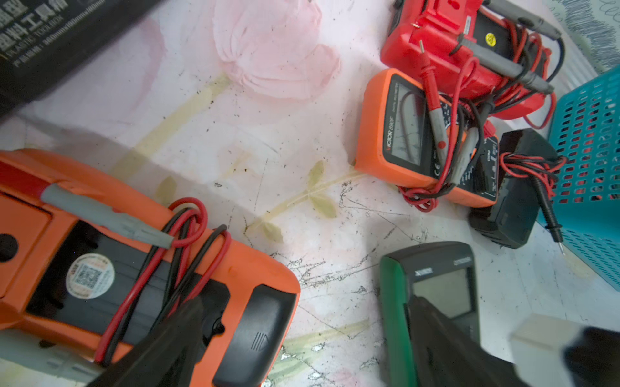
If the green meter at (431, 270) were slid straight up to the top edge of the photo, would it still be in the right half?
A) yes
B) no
A

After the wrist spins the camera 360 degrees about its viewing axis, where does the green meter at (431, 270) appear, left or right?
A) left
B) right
B

